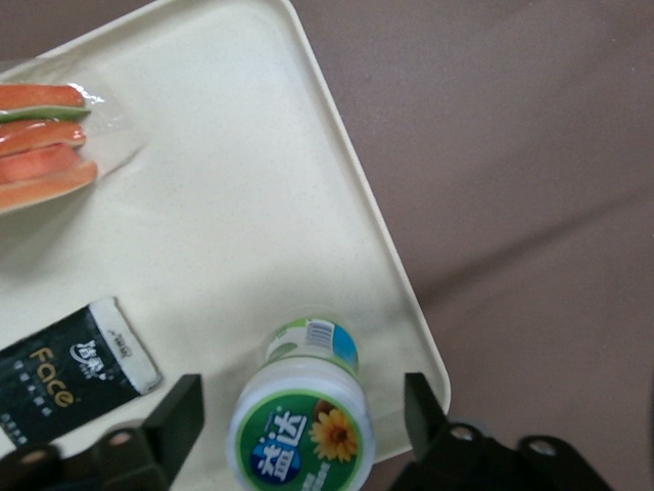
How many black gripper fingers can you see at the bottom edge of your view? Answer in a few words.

two gripper fingers

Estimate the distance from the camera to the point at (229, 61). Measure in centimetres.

approx. 20.5 centimeters

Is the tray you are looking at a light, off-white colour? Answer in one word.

Yes

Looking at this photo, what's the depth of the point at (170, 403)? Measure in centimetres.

approx. 11.8 centimeters

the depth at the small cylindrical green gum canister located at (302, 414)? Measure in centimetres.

approx. 14.0 centimeters

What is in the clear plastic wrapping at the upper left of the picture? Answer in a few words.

orange and green sticks

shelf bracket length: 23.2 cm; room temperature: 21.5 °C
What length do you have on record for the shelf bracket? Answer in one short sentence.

The shelf bracket is 23.2 cm long.

